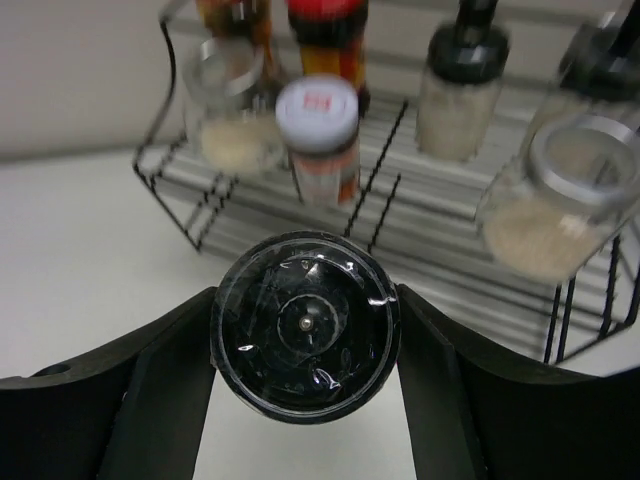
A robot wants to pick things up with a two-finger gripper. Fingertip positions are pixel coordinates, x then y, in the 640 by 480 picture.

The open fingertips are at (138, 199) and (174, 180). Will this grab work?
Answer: Yes

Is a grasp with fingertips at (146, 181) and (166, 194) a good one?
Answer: No

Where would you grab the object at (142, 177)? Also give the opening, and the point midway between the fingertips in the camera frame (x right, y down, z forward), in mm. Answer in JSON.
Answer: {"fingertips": [[141, 196], [170, 180]], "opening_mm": 36, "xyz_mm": [-188, -62, 445]}

